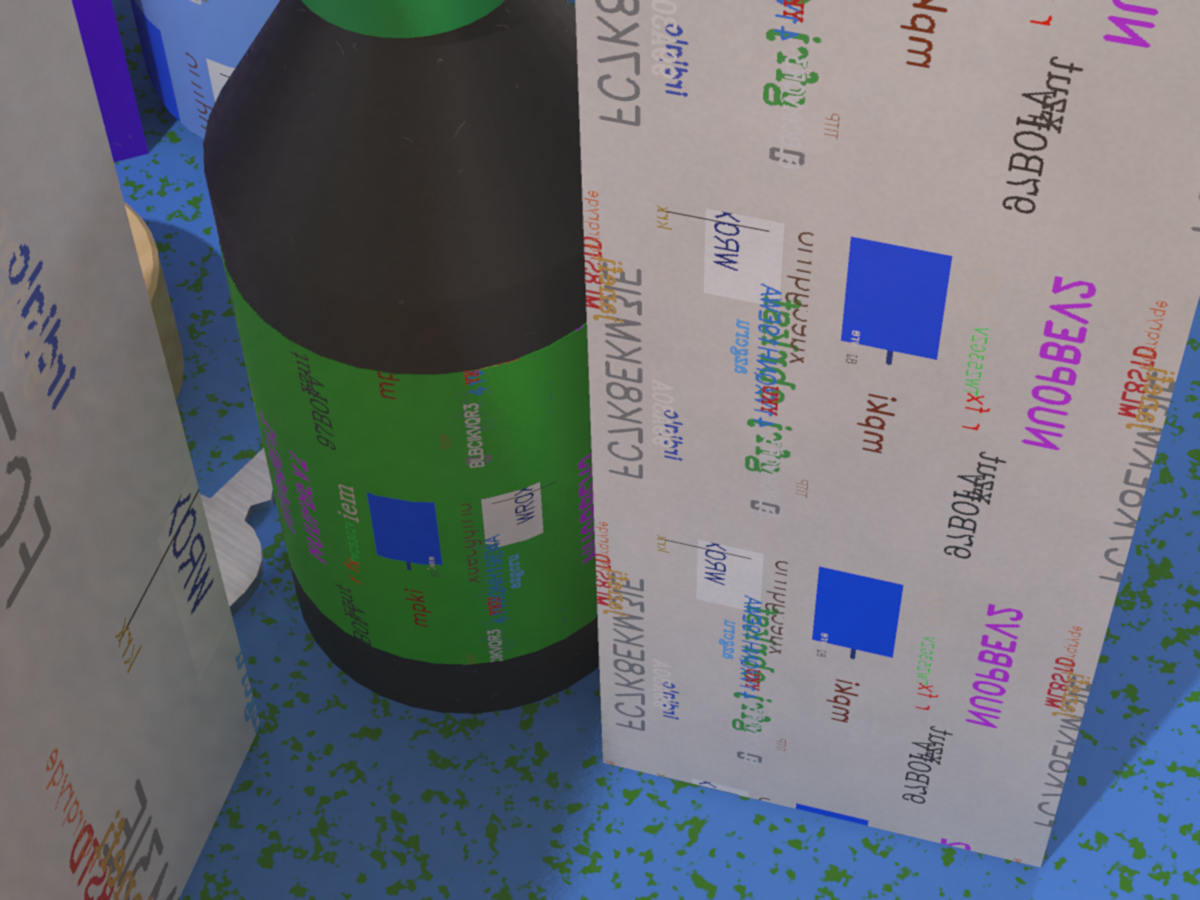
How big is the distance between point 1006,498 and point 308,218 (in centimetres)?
9.4

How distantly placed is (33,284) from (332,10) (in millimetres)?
51

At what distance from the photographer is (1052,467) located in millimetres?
282

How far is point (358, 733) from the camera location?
375 millimetres

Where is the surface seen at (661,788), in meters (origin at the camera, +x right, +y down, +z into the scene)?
(0.010, 0.053, 0.368)

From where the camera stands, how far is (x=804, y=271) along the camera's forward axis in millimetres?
267

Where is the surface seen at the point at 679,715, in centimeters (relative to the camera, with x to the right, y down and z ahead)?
(1.2, 4.0, 35.2)

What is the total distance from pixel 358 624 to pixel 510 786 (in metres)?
0.035

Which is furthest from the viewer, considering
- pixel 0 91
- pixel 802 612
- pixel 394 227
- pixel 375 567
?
pixel 375 567

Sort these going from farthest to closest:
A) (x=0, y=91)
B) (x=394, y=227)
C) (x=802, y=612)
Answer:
(x=802, y=612) → (x=394, y=227) → (x=0, y=91)

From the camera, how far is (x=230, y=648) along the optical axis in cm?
35.3

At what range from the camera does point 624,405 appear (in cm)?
29.6

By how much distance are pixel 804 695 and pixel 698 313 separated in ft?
0.265

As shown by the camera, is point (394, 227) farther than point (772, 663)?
No

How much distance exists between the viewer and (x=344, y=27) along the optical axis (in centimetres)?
28.3

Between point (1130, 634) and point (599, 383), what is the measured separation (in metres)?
0.131

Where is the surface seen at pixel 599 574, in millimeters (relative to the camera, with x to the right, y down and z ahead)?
(0, 17, 328)

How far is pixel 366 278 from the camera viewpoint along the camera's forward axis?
297 millimetres

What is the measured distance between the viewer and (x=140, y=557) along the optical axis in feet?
1.018

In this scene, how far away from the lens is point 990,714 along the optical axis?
32.8 centimetres

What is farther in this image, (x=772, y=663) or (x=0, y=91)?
(x=772, y=663)

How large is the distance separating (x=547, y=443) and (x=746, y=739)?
59mm
